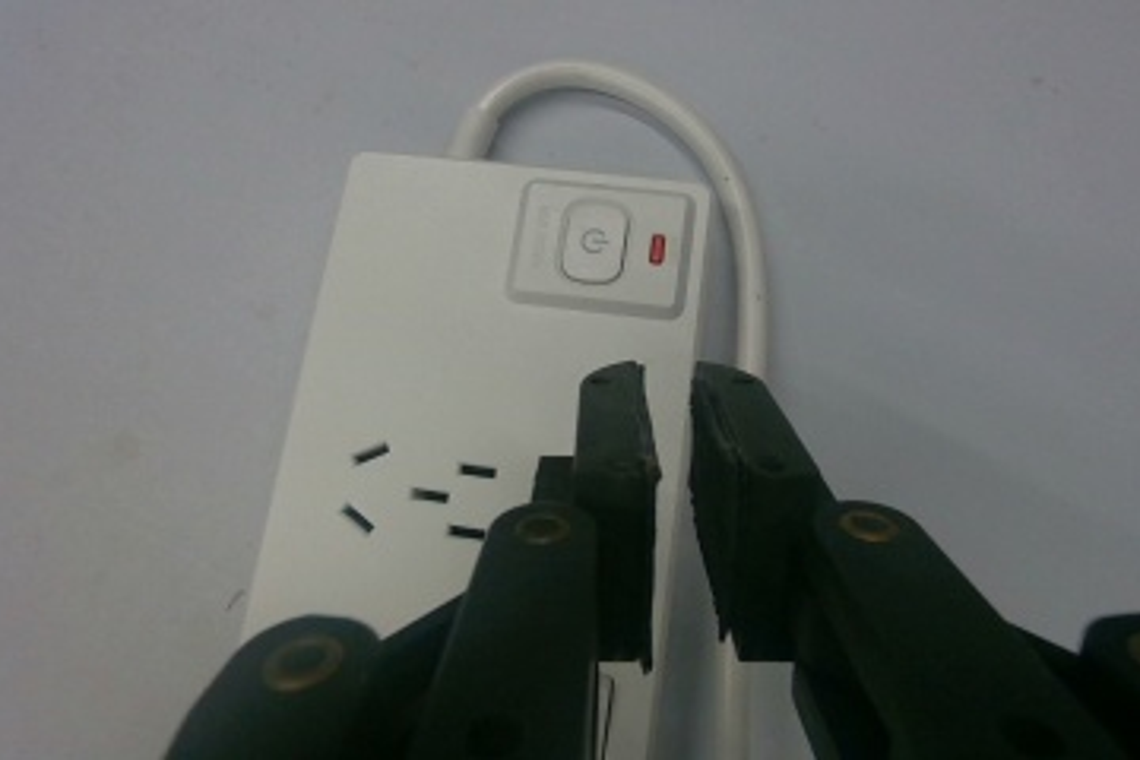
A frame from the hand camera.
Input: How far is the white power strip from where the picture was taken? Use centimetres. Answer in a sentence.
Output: The camera's distance to the white power strip comes out to 15 cm.
